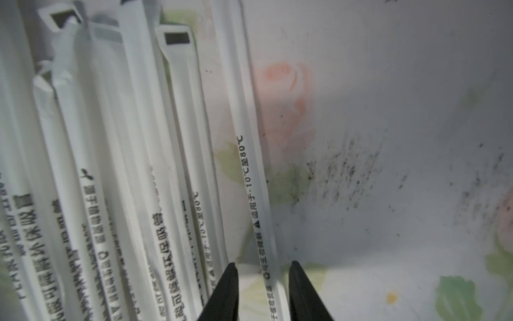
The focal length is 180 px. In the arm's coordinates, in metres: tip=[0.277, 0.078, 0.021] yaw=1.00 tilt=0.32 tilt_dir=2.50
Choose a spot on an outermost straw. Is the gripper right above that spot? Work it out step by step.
Outermost straw: pixel (257, 217)
Spot straight below the gripper: (257, 256)
Error right in the picture ≈ 0.000 m
Error up in the picture ≈ 0.022 m
Picture right, in the arm's axes = (cos(yaw), sin(yaw)) = (cos(1.00), sin(1.00)) = (0.540, 0.841)
Picture up, in the arm's axes = (-sin(yaw), cos(yaw)) = (-0.841, 0.540)
Move = error right × picture right + error up × picture up = 0.000 × (0.540, 0.841) + 0.022 × (-0.841, 0.540) = (-0.019, 0.012) m
Target = tip + move = (0.277, 0.078) + (-0.019, 0.012) = (0.258, 0.090) m
Distance to move = √((-0.019)² + 0.012²) = 0.022 m
Lined up (within 0.02 m)? 0.022 ≥ 0.02, so no
